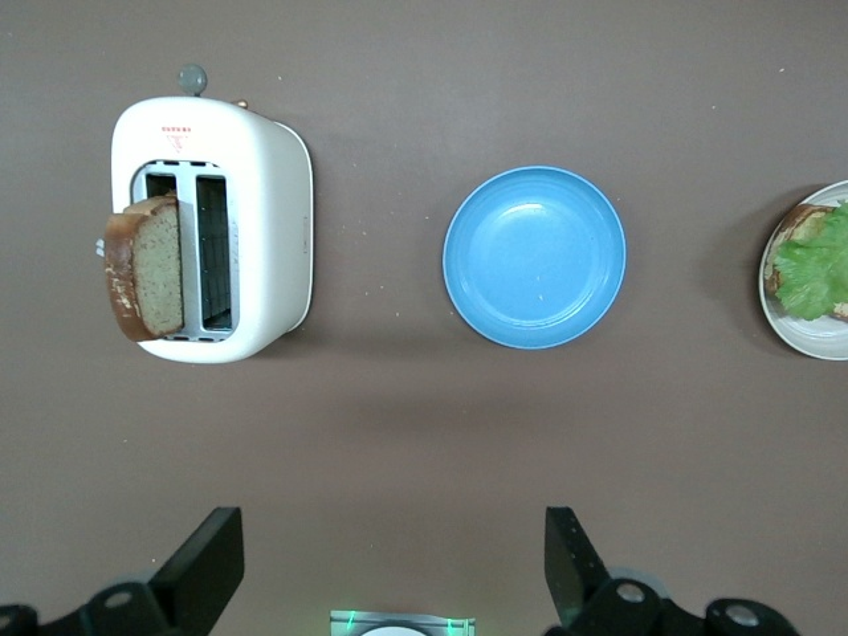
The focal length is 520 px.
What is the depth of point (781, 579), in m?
0.658
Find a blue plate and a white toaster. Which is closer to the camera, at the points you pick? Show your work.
Blue plate: at (533, 256), depth: about 57.5 cm
White toaster: at (266, 213), depth: about 43.1 cm
Compare the depths: 43.1 < 57.5
Closer: white toaster
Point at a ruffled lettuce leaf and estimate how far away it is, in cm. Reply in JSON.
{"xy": [815, 265], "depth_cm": 52.2}
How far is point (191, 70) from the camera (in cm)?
41.8
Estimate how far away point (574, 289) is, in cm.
58.0
